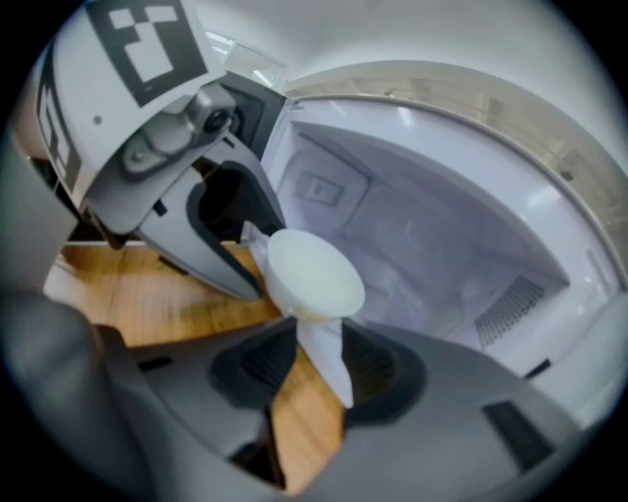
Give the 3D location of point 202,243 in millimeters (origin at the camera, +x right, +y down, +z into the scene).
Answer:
(-65, -2, 71)

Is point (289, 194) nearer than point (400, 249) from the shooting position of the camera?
Yes

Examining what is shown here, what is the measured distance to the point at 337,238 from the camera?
0.362 m

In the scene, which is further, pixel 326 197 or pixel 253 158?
pixel 326 197

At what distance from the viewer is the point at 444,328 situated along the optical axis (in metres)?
0.116

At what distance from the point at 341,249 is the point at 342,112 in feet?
0.840

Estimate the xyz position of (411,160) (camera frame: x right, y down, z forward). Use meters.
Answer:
(0.061, -0.056, 0.078)

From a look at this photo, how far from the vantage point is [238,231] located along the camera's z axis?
9.09 inches

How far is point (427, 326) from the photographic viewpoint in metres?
0.158

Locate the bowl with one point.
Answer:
[314,276]

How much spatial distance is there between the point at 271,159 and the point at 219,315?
21.1cm

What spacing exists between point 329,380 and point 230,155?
9.16 inches

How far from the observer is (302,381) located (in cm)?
13.2

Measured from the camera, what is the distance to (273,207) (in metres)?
0.137

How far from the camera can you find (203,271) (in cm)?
7.1

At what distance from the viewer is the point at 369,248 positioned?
0.371m

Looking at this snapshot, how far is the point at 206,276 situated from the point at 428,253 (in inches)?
14.19

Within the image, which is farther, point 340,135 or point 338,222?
point 338,222
